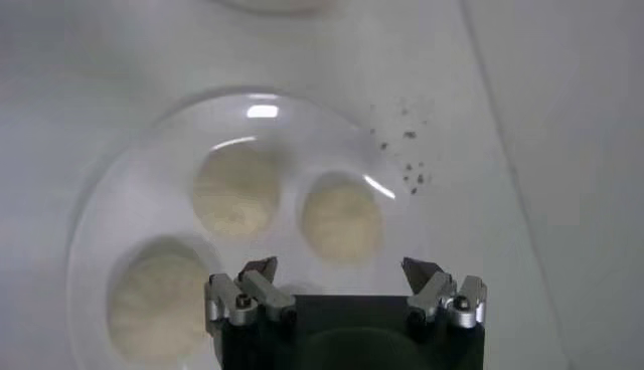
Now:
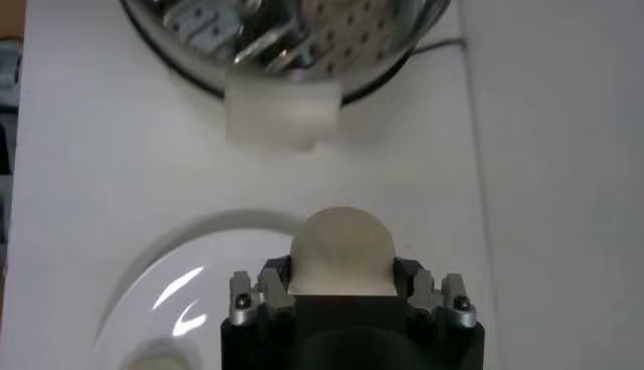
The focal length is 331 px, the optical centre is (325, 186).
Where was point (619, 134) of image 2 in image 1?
out of view
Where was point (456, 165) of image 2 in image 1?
[488, 21]
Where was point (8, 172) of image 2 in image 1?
out of view
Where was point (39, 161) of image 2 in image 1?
out of view
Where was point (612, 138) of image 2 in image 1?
out of view
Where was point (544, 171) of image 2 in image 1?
out of view
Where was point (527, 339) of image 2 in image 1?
[591, 191]
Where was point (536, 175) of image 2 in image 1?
out of view
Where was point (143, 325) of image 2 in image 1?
[138, 201]
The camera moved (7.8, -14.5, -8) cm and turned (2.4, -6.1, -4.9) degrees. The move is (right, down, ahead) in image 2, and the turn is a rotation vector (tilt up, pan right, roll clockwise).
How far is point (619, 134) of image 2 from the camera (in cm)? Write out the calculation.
Same point in image 1: out of view, so can't triangulate
Estimated depth: about 30.5 cm
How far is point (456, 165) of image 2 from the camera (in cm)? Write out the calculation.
Same point in image 1: (488, 21)
Lens distortion: small
With the camera's turn undone = (488, 21) rotated by (-2.4, 6.1, 4.9) degrees = (544, 45)
Parallax in y = 45 - 165 = -120 px
Pixels from centre = 45 - 186 = -141 px
Depth = (focal length * move down - pixels from centre * move ahead) / parallax = (331 * (-14.5) - (-141) * (-8)) / (-120) = (-4799.5 - 1128) / (-120) = -5927.5 / (-120) = 49.4 cm
